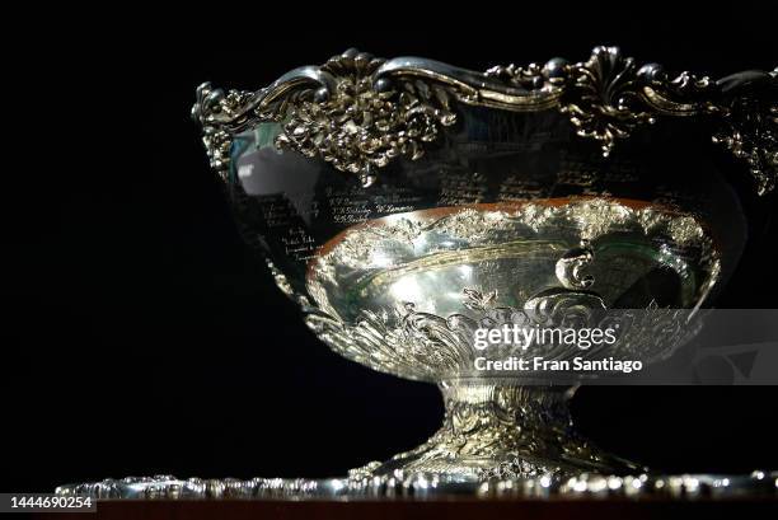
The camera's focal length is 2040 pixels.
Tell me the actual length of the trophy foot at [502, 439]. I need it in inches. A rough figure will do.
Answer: About 9in.
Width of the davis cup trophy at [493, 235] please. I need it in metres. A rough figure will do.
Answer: Probably around 0.38m.
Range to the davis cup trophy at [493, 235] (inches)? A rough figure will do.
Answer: Depth: 60in.
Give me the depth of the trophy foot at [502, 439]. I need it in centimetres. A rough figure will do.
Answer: The camera is 160cm from the trophy foot at [502, 439].
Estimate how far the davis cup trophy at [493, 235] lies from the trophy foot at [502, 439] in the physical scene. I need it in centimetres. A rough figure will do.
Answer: 18cm or so.
